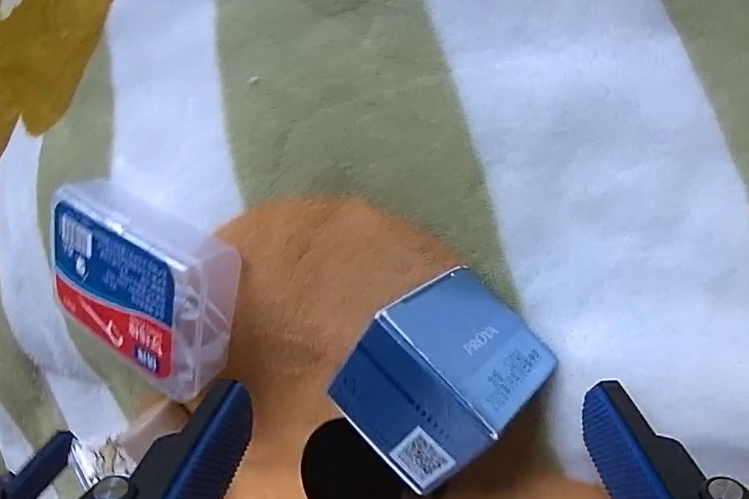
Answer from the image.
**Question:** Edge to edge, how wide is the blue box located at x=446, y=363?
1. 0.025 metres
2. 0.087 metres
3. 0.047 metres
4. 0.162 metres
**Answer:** 3

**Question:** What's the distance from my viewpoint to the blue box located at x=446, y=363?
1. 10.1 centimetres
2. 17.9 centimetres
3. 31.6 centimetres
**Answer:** 1

